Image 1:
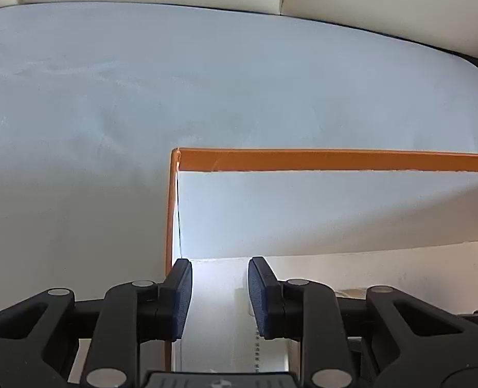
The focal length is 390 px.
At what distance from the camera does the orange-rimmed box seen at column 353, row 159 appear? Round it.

8 in

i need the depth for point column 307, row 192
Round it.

9 in

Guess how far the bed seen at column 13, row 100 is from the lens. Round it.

14 in

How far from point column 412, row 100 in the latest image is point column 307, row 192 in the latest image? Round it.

12 in

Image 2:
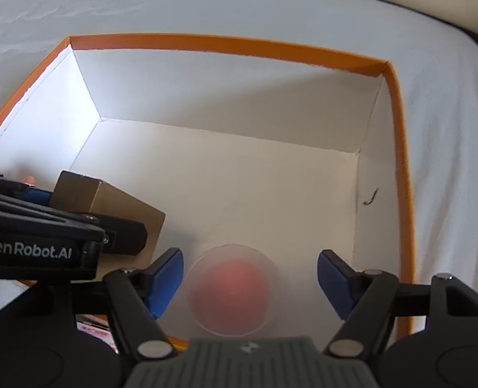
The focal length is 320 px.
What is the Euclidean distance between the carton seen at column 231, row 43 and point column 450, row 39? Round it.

18 in

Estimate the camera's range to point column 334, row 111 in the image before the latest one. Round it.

16 in

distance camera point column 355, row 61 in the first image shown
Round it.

19 in

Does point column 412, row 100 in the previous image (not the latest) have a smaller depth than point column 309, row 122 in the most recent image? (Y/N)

N

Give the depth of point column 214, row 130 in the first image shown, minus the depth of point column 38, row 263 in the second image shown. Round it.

11 in

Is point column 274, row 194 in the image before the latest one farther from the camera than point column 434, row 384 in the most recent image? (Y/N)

Y

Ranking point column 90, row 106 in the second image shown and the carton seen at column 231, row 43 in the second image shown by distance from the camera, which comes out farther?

Point column 90, row 106 in the second image shown

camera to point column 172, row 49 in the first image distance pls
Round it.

18 in

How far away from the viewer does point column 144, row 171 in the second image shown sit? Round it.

11 in

